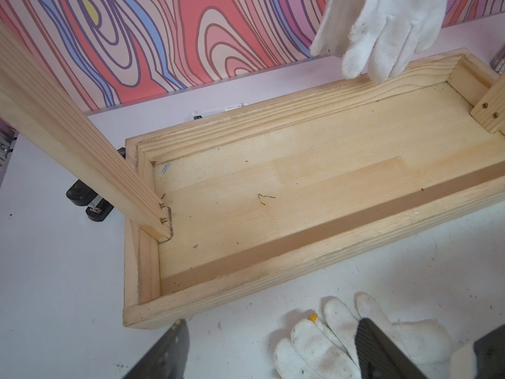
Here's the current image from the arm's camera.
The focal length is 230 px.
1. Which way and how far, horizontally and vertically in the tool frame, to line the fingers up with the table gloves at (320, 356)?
47 mm right, 146 mm down
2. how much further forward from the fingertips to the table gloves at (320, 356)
around 78 mm
